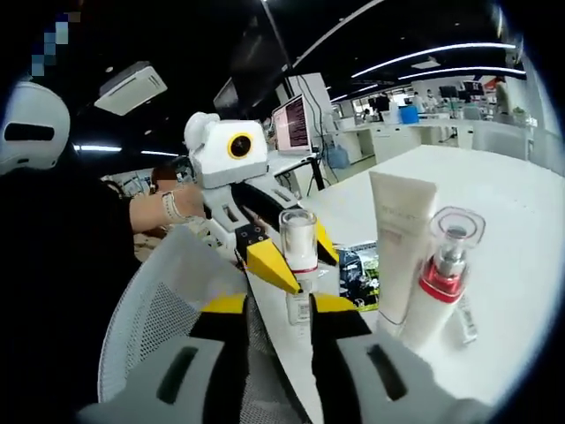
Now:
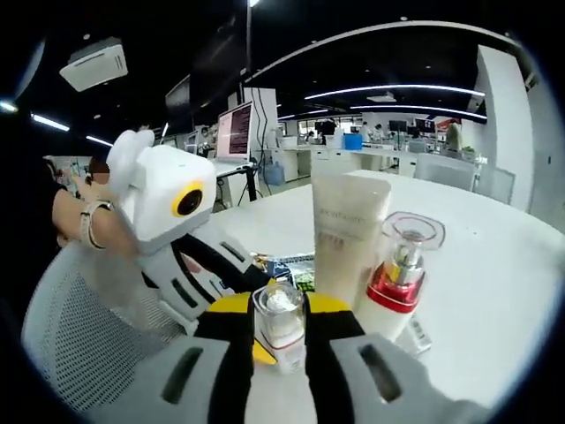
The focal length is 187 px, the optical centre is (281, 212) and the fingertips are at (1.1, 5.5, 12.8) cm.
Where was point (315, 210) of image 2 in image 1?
[375, 205]
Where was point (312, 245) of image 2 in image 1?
[376, 235]
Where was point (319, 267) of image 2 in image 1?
[381, 258]
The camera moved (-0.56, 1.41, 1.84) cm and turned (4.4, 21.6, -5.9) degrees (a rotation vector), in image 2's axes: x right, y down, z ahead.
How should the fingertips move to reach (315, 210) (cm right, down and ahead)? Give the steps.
Same point in image 1: (375, 205)
Lens distortion: too large to triangulate
Depth ≈ 13.5 cm
Right of the camera = (x - centre x) · depth / focal length = (315 - 281) · 13.5 / 187 = 2.5 cm
Down from the camera = (y - centre y) · depth / focal length = (210 - 212) · 13.5 / 187 = -0.1 cm
Offset = (right, down, depth) - fingertips = (2.5, -0.1, 13.5) - (1.1, 5.5, 12.8) = (1.4, -5.6, 0.7) cm
Is that point where the fingertips would close? no
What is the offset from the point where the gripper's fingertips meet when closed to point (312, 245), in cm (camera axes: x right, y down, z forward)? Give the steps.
Same point in image 1: (376, 235)
Lens distortion: too large to triangulate
Depth ≈ 37.7 cm
Right of the camera ≈ 6.4 cm
Down from the camera ≈ 6.8 cm
Offset = (right, down, depth) - fingertips = (6.4, 6.8, 37.7) - (1.1, 5.5, 12.8) = (5.3, 1.3, 24.9) cm
Is that point where the fingertips would close? no
